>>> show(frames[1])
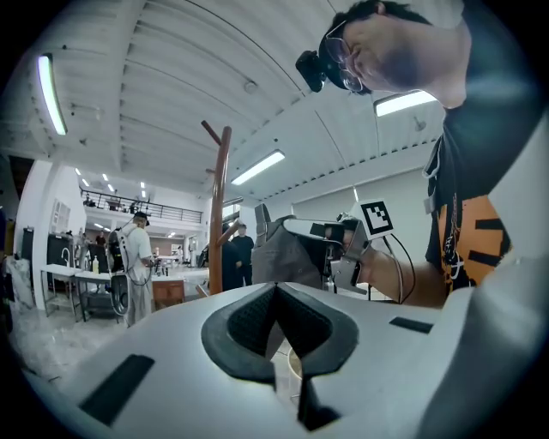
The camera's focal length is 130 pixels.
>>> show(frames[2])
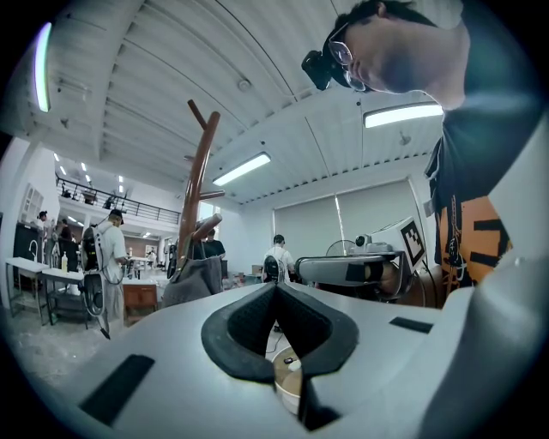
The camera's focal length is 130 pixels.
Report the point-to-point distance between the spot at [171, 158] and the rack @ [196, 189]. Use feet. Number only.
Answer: 8.8
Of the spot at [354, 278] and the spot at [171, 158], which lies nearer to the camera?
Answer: spot at [354, 278]
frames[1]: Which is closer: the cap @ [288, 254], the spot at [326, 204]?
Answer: cap @ [288, 254]
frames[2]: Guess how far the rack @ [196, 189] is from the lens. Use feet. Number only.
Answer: 0.8
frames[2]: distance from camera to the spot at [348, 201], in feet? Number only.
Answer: 9.3
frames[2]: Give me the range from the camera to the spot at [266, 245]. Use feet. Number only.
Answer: 12.0
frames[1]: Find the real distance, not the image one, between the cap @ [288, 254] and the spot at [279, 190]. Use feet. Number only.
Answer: 12.4
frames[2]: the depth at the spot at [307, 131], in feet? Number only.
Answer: 5.5
